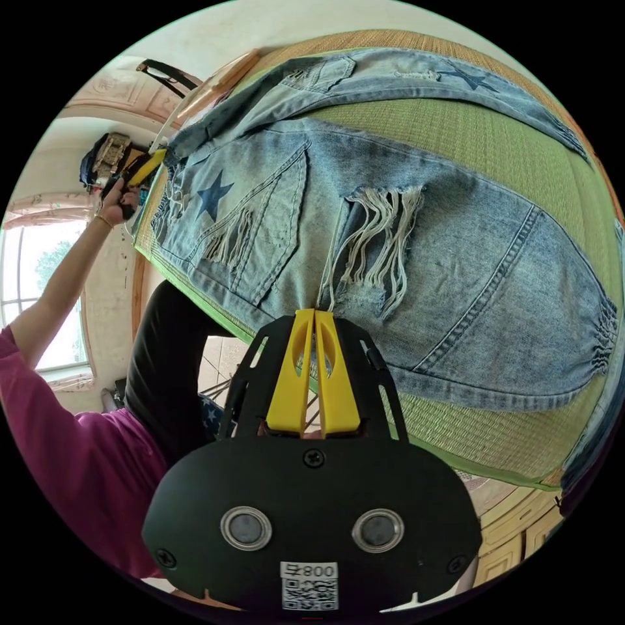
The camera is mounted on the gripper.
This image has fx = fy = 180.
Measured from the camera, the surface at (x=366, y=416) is 0.062 m away.
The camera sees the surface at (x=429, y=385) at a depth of 0.129 m.
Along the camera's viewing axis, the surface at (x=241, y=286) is 0.210 m out.
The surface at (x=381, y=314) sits 0.141 m from the camera.
